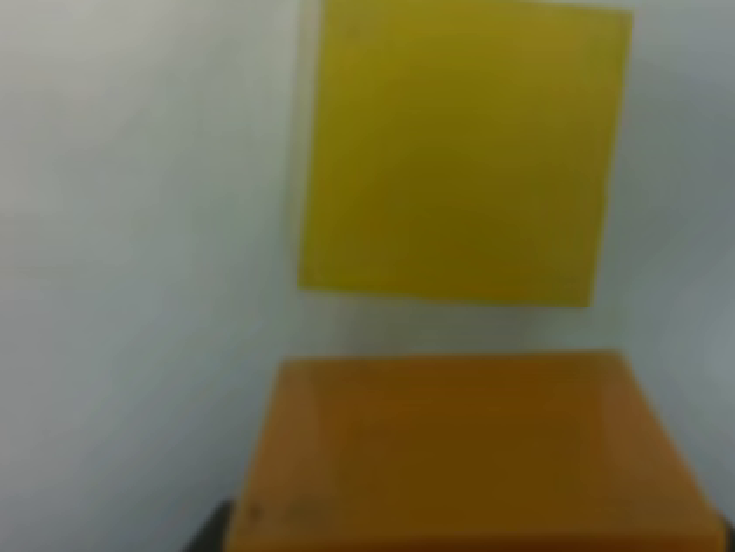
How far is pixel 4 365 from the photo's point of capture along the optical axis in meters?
0.175

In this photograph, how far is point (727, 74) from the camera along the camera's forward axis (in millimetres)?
178

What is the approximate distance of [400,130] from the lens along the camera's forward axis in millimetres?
135

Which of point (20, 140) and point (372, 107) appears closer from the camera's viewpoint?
point (372, 107)

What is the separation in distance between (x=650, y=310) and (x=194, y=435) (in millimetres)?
82

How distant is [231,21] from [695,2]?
0.076 metres

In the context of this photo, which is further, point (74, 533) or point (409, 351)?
point (409, 351)

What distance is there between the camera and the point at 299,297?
179 mm

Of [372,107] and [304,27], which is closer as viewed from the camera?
[372,107]

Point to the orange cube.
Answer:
[477,509]

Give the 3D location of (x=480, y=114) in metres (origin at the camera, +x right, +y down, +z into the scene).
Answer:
(0.015, -0.021, 0.136)

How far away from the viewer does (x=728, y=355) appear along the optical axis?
0.621ft

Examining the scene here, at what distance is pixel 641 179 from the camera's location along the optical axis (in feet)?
0.592

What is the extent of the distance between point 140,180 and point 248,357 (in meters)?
0.034

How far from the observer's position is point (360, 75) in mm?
133

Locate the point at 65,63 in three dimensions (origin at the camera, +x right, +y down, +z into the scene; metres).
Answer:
(-0.046, -0.032, 0.165)

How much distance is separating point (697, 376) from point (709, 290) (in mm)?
16

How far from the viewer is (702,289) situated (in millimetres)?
186
